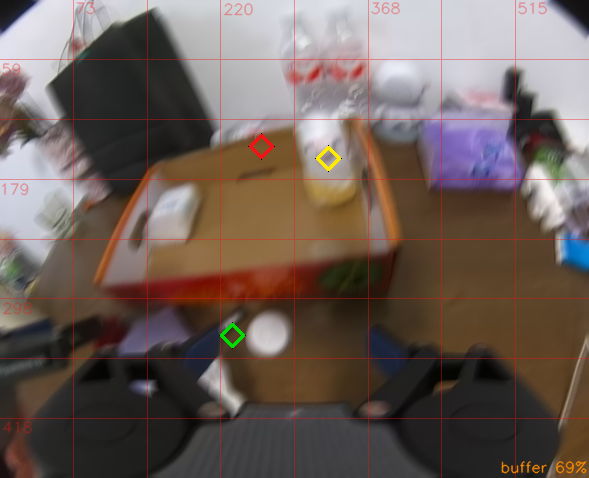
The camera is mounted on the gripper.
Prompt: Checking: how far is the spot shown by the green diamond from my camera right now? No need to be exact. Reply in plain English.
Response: The spot shown by the green diamond sits 26 centimetres from the camera.

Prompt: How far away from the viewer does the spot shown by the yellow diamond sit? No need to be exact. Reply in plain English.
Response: The estimated depth of the spot shown by the yellow diamond from the camera is 24 centimetres.

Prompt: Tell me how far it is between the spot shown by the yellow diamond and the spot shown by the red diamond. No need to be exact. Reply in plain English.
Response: The spot shown by the yellow diamond and the spot shown by the red diamond sit about 15 centimetres from each other.

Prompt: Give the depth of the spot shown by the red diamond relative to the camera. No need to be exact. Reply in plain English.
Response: The distance from the camera to the spot shown by the red diamond is 35 centimetres.

